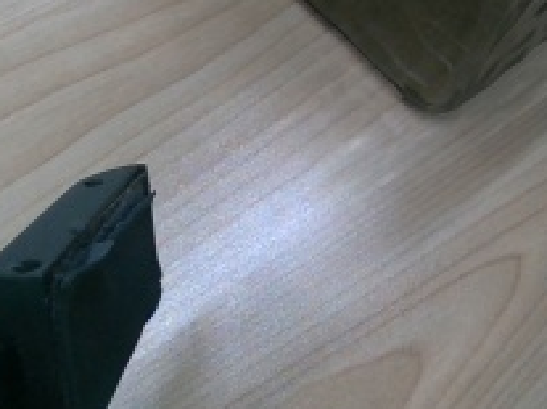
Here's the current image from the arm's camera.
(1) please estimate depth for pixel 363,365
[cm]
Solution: 13.6
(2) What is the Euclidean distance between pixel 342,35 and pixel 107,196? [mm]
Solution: 109
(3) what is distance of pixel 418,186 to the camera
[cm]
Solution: 15.6
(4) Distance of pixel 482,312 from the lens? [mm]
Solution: 142
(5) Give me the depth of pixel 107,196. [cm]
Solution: 9.3
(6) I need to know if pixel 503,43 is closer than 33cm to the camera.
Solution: yes
